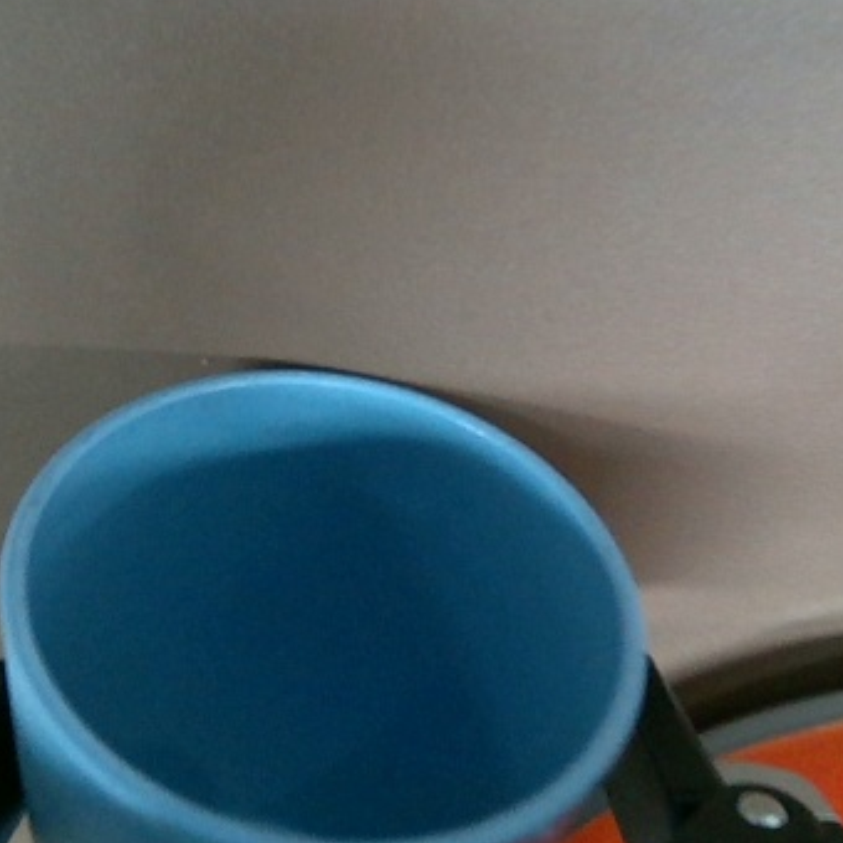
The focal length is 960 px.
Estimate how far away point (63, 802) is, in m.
0.107
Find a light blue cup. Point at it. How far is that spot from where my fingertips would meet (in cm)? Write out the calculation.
Where the fingertips would meet: at (319, 670), depth ≈ 16.4 cm
Light blue cup: at (323, 640), depth ≈ 16.3 cm
Ahead = object depth - fingertip depth = 16.3 - 16.4 = -0.1 cm
Right of the fingertips ≈ 0.1 cm
Down from the fingertips ≈ -0.5 cm
Straight-line distance = √(ahead² + right² + down²) = √((-0.1)² + 0.1² + (-0.5)²) = 0.5 cm
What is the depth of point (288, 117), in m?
0.125
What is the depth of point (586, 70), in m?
0.122
